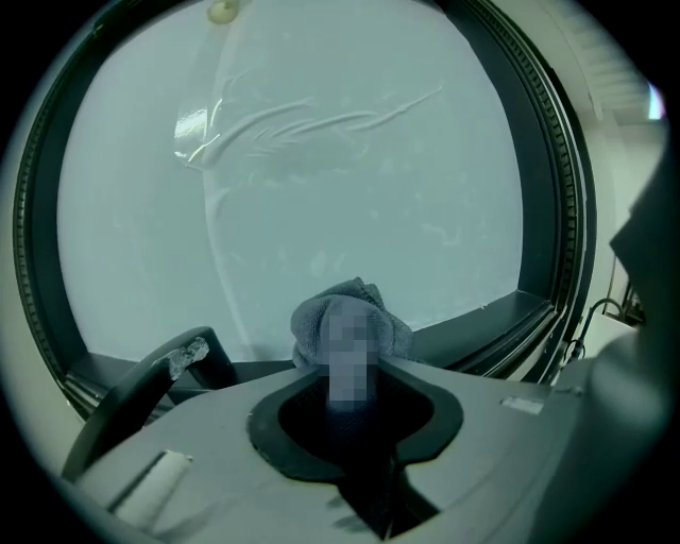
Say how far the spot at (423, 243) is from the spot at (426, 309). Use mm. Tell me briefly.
Close to 68 millimetres.

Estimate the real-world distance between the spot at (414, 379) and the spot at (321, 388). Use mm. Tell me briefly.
Looks like 51 millimetres.

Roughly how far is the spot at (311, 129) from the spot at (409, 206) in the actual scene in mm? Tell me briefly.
Roughly 100 millimetres in a straight line.

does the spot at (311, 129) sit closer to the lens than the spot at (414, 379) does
No.

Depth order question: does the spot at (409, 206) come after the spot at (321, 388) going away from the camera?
Yes.

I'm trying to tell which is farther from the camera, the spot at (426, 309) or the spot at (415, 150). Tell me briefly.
The farther one is the spot at (426, 309).

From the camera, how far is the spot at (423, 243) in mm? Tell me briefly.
Looks like 135 millimetres.

